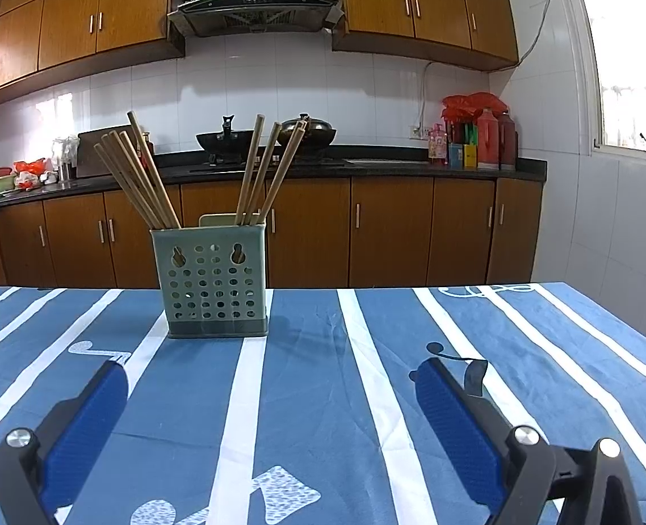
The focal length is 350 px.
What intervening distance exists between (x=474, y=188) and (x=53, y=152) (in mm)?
2461

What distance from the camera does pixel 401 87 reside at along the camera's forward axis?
1.987 meters

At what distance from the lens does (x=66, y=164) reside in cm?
167.3

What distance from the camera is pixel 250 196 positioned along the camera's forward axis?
1.190 ft

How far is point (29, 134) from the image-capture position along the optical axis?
1.638 metres

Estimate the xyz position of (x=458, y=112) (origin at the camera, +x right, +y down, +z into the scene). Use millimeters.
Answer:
(872, -922, 1925)

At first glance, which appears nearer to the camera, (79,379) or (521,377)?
(79,379)

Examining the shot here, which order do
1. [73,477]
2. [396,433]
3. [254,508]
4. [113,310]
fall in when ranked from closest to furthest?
1. [73,477]
2. [254,508]
3. [396,433]
4. [113,310]

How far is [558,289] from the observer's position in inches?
23.38

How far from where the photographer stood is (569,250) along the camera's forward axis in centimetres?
155.4

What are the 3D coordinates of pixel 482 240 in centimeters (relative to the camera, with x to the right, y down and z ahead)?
(86.7, -11.6, 174.3)

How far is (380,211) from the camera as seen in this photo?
1.611 metres

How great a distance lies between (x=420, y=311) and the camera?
0.512 metres

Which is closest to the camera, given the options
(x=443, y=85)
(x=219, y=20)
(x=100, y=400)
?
(x=100, y=400)

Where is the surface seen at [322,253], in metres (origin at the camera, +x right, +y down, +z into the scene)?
(-0.004, -0.042, 1.628)

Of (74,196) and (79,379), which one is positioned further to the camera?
(74,196)

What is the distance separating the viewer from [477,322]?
0.477 metres

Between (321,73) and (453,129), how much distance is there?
88.2 centimetres

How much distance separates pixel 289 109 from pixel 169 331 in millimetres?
1806

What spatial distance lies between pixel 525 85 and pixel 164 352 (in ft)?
7.572

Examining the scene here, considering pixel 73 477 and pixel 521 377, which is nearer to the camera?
pixel 73 477

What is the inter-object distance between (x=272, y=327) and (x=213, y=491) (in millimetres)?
262

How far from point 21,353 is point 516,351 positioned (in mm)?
654
